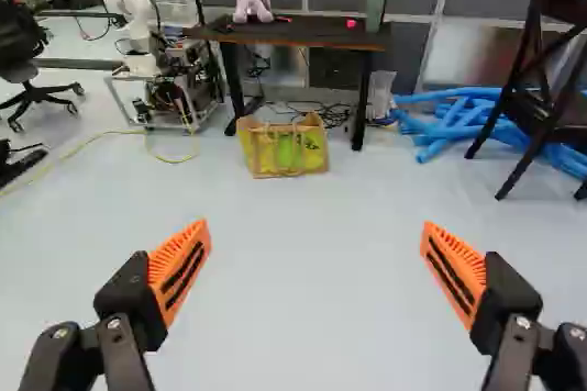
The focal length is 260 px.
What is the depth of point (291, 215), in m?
1.305
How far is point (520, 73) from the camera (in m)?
1.229
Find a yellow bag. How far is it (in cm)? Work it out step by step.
Location: (279, 151)
Opposite edges: (243, 147), (326, 143)
Span in pixels = sqrt((326 - 243)^2 + (147 - 143)^2) = 83 px
True span ≈ 46.8 cm
Depth = focal length * true span / span in pixels = 260 * 46.8 / 83 = 146.6 cm
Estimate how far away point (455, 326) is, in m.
0.921
